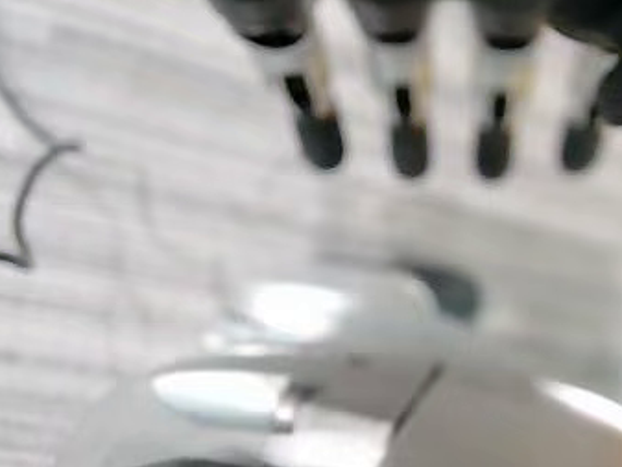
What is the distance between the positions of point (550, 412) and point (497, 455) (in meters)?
0.016

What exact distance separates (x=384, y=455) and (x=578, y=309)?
50.4cm

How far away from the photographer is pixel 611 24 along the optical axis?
0.065 m

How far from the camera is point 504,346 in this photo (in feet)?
1.688

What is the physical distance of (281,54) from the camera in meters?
0.132

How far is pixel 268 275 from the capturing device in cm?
52.7

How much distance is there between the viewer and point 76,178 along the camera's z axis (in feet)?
1.764

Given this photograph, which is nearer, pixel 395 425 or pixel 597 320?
pixel 395 425

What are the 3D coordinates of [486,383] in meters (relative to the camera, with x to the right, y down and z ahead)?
(0.034, 0.030, 0.104)

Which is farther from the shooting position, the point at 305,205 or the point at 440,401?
the point at 305,205

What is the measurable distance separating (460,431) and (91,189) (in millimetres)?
495

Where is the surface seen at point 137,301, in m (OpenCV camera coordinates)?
(-0.146, 0.062, 0.521)

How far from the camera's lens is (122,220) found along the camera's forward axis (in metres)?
0.532

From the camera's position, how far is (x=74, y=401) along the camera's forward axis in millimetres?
509

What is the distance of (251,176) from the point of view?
53.9 cm

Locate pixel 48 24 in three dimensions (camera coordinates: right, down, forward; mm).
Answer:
(-217, -175, 555)

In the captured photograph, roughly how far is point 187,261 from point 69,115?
0.157 meters

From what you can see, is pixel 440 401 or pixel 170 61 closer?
pixel 440 401

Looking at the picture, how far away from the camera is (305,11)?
112 millimetres

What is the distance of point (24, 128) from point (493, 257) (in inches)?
16.78

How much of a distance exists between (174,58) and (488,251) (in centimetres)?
33.7
